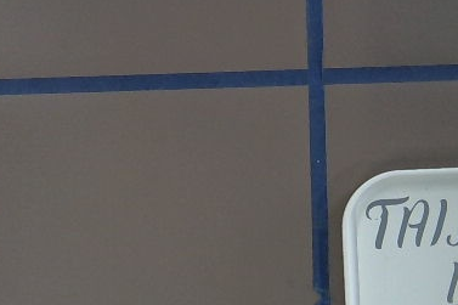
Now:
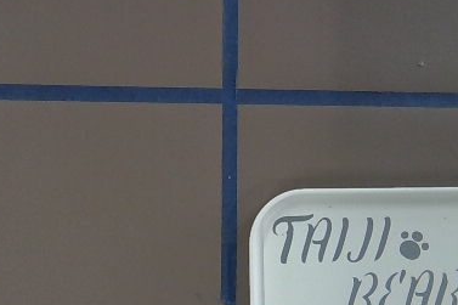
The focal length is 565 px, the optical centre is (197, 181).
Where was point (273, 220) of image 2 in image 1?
[366, 204]
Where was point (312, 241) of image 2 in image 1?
[409, 225]
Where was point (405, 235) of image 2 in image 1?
out of view
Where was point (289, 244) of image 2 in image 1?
[384, 229]
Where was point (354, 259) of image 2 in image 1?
[454, 243]
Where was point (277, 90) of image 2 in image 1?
[366, 68]
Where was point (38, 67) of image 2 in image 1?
[120, 58]
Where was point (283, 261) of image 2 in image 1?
[378, 247]
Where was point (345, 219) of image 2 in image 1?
[443, 201]
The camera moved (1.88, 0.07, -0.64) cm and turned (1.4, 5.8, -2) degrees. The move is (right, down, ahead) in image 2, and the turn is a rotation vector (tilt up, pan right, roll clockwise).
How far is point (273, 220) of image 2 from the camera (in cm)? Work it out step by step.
Same point in image 1: (366, 204)
Lens distortion: small
With the camera's turn undone = (366, 204) rotated by (-1.4, -5.8, 2) degrees = (304, 222)
Shift in x = 304 − 273 = 31 px
Pixels from centre = 304 − 197 = 107 px
Depth = (focal length × move right − pixels from centre × move ahead) ÷ shift = (565 × 1.88 − 107 × (-0.64)) ÷ 31 = (1062.2 − (-68.48)) ÷ 31 = 1130.68 ÷ 31 = 36.5 cm
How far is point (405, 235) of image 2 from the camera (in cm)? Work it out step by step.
Same point in image 1: out of view, so can't triangulate
Estimated depth ≈ 37.1 cm
